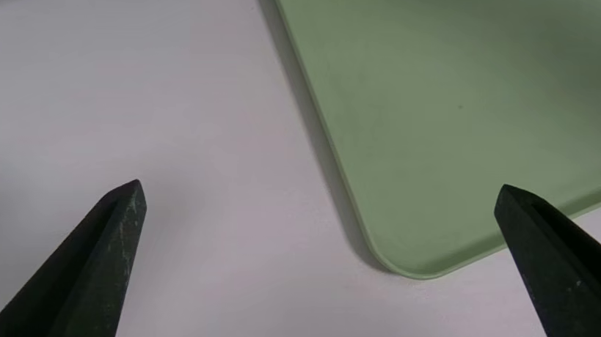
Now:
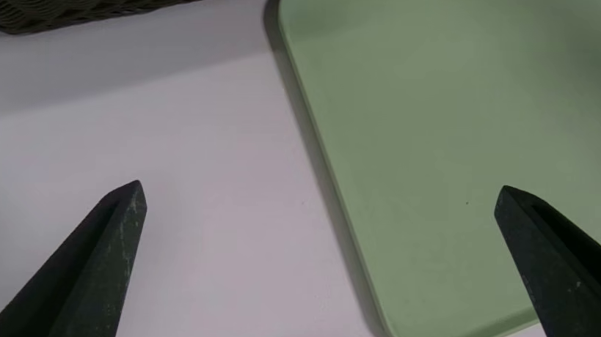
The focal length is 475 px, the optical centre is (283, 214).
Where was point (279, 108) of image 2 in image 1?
[245, 10]
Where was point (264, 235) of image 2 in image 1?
[236, 154]
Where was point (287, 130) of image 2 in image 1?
[256, 34]
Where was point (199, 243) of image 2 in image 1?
[165, 166]
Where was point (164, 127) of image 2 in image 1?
[116, 37]
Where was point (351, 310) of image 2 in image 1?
[333, 230]
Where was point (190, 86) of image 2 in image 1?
out of view
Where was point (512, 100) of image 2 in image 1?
out of view
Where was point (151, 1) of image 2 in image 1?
out of view
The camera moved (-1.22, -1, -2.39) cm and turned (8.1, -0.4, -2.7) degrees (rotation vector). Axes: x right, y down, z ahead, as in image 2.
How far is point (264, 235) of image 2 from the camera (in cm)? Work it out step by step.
In image 1: (236, 154)
Lens distortion: small
Corrected for the turn = (236, 154) rotated by (-8.1, 0.4, 2.7) degrees = (241, 219)
Shift in x = 241 - 264 = -23 px
Pixels from centre = 241 - 283 = -42 px
Depth = (focal length * move right - pixels from centre * move ahead) / shift = (475 * (-1.22) - (-42) * (-2.39)) / (-23) = (-579.5 - 100.38) / (-23) = -679.88 / (-23) = 29.6 cm
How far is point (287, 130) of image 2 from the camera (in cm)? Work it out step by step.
In image 1: (256, 34)
Lens distortion: small
Corrected for the turn = (256, 34) rotated by (-8.1, 0.4, 2.7) degrees = (267, 106)
Shift in y = 106 - 130 = -24 px
Pixels from centre = 106 - 214 = -108 px
Depth = (focal length * move down - pixels from centre * move ahead) / shift = (475 * (-1) - (-108) * (-2.39)) / (-24) = (-475 - 258.12) / (-24) = -733.12 / (-24) = 30.5 cm
